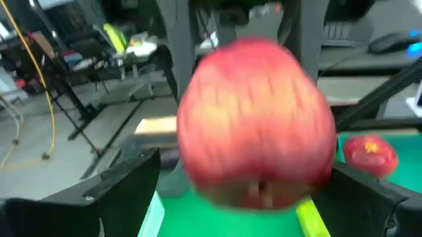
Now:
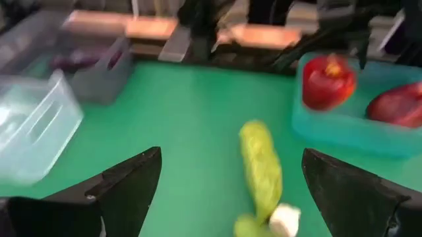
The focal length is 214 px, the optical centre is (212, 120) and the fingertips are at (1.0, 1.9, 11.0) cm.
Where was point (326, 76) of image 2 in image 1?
[367, 153]
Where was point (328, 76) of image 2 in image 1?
[369, 153]
